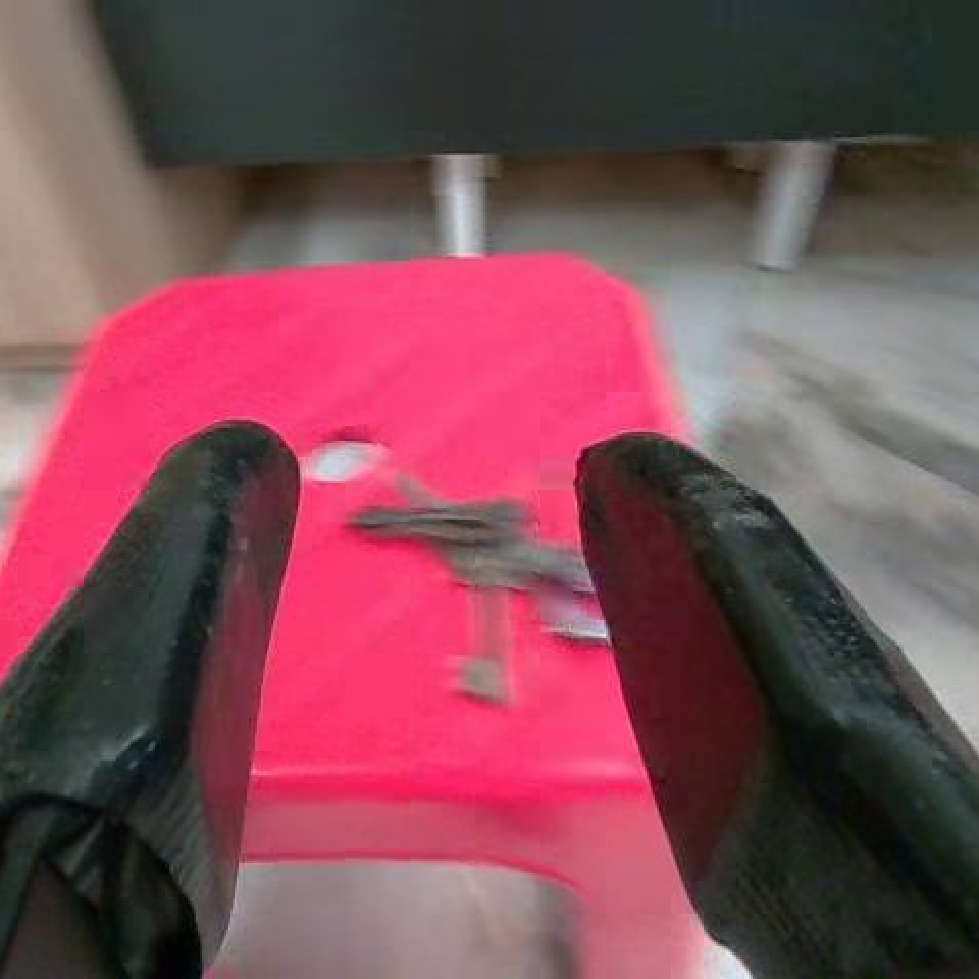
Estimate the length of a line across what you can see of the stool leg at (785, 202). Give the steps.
True span ≈ 6.8 cm
Edges: (761, 196), (816, 210)
Span in pixels = √((816 - 761)² + (210 - 196)²) = 57 px
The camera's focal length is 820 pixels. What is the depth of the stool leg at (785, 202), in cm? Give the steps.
Depth = focal length × true span / span in pixels = 820 × 6.8 / 57 = 97.8 cm
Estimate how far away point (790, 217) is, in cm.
99.4
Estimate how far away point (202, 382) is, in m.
0.374
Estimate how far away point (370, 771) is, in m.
0.240
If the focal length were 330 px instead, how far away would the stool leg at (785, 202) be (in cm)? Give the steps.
Depth = focal length × true span / span in pixels = 330 × 6.8 / 57 = 39.4 cm
